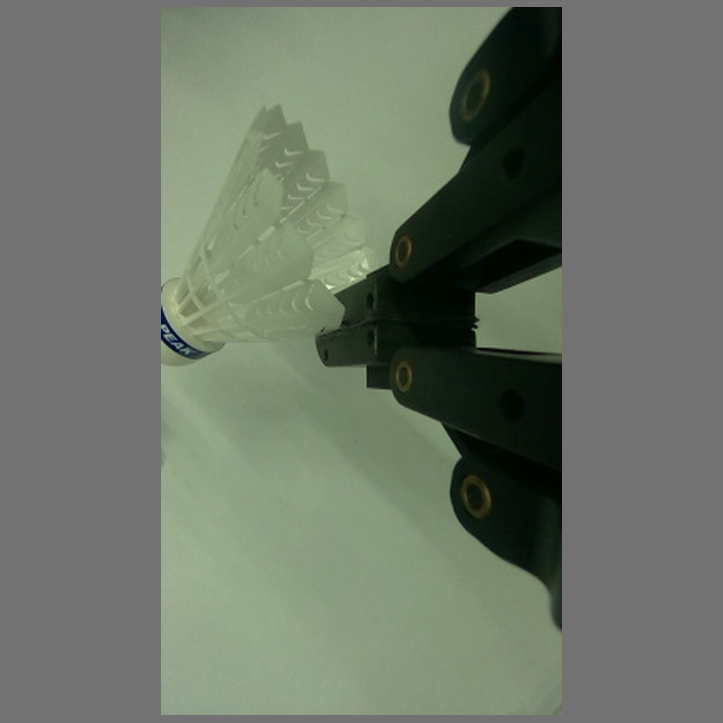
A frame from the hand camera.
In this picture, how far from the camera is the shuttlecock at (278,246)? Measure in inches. About 3.3 inches
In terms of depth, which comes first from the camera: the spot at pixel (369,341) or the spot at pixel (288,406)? The spot at pixel (369,341)
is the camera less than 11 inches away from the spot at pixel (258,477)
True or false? True
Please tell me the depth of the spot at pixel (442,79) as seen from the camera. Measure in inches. About 7.2 inches
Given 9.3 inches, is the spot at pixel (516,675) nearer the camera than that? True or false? True
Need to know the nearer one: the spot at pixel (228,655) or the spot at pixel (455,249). The spot at pixel (455,249)
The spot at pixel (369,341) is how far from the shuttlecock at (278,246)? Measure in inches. About 1.2 inches
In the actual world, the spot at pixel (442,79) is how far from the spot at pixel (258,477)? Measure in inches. About 8.5 inches
